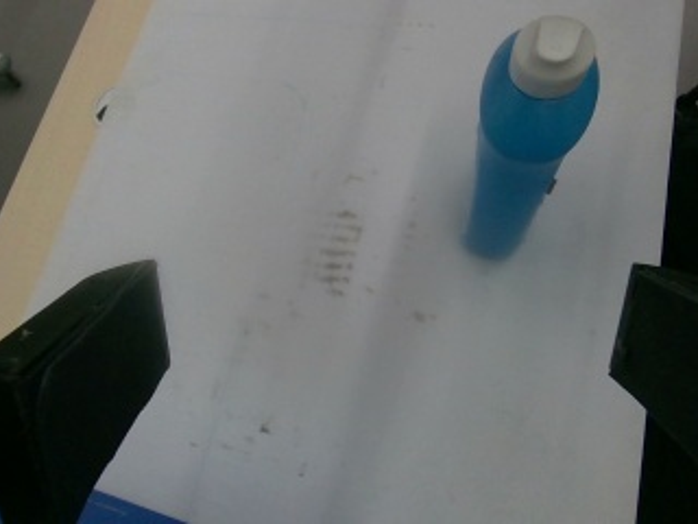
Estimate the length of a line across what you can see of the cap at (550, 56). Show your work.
Physical span ≈ 3.0 cm
Opposite edges: (514, 51), (589, 63)
Span in the image = √((589 - 514)² + (63 - 51)²) = 76 px
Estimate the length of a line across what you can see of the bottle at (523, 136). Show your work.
Physical span ≈ 4.2 cm
Opposite edges: (481, 128), (573, 146)
Span in the image = √((573 - 481)² + (146 - 128)²) = 94 px
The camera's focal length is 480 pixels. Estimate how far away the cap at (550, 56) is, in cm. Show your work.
Distance = focal length × physical span / span in the image = 480 × 3.0 / 76 = 18.9 cm
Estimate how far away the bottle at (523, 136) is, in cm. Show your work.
Distance = focal length × physical span / span in the image = 480 × 4.2 / 94 = 21.4 cm
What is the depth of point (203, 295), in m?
0.40
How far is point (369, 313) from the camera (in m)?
0.37
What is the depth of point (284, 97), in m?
0.44
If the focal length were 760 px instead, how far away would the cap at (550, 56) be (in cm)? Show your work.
Distance = focal length × physical span / span in the image = 760 × 3.0 / 76 = 30.0 cm
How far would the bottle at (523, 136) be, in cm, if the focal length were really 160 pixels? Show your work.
Distance = focal length × physical span / span in the image = 160 × 4.2 / 94 = 7.1 cm
